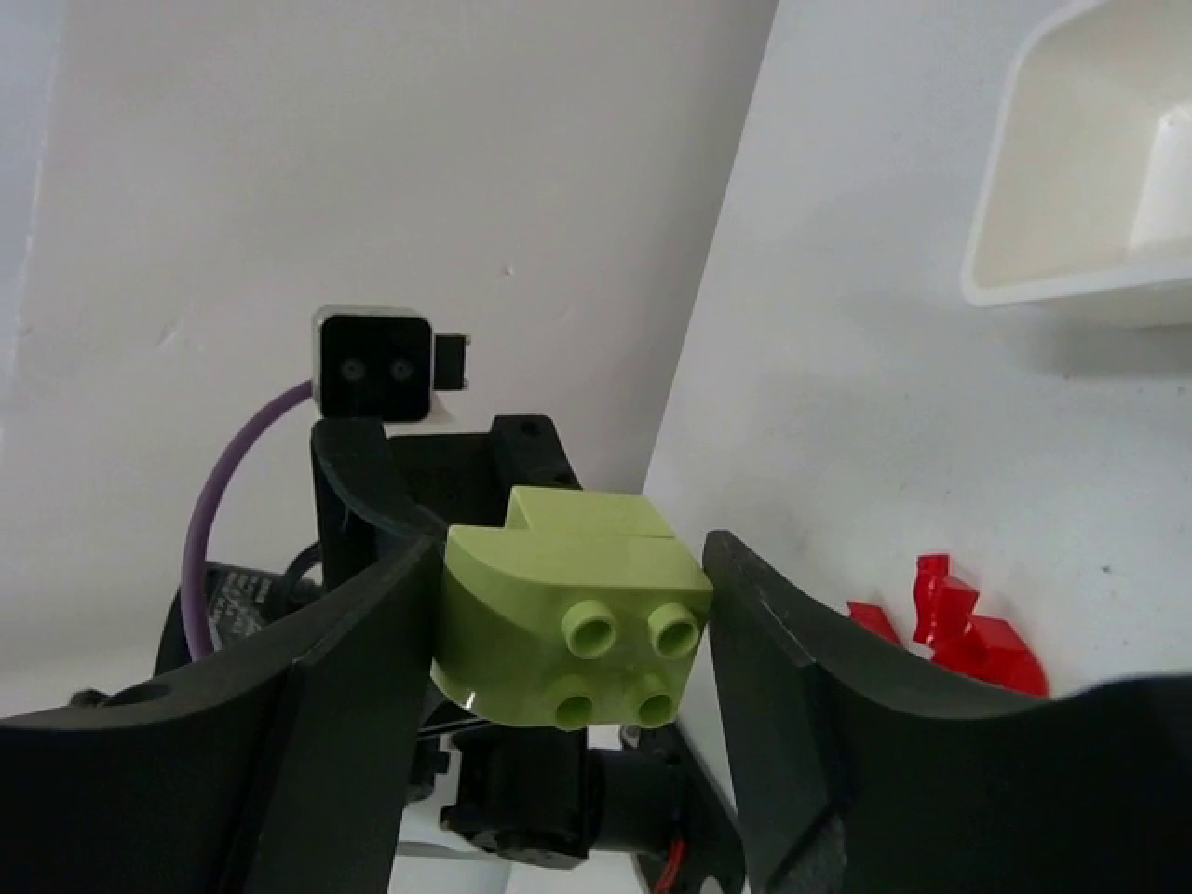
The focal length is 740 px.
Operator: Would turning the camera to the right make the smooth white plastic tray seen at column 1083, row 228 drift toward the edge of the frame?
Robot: no
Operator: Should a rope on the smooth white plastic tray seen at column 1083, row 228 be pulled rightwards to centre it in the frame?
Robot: no
